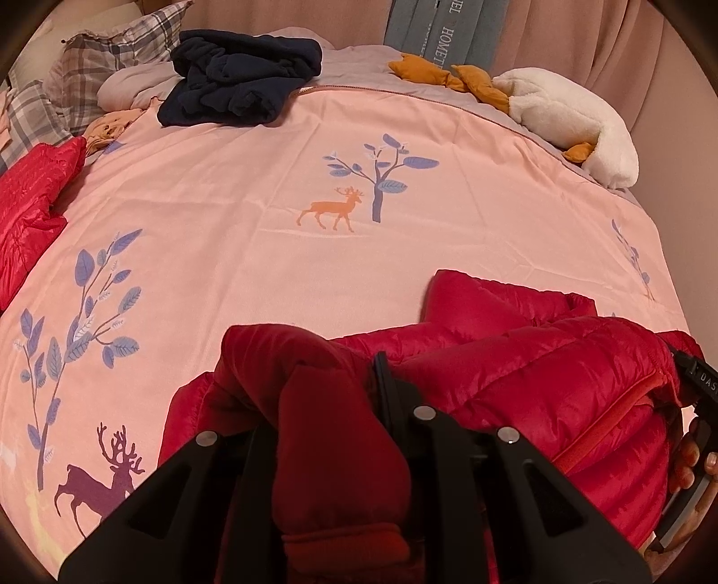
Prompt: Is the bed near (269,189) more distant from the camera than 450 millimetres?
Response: No

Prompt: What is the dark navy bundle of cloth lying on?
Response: The dark navy bundle of cloth is lying on the bed.

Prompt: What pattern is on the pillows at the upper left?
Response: A plaid check pattern

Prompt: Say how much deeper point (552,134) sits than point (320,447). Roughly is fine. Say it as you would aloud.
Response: Four hundred nine millimetres

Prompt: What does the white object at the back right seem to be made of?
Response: Soft, fluffy plush fabric

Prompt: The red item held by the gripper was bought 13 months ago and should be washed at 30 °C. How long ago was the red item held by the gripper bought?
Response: It was bought 13 months ago.

